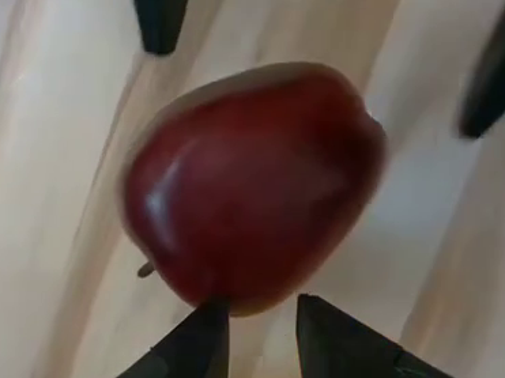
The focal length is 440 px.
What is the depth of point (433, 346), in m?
0.16
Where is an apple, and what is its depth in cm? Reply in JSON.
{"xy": [253, 169], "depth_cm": 10.4}
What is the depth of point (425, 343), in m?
0.16
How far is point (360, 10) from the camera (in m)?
0.15
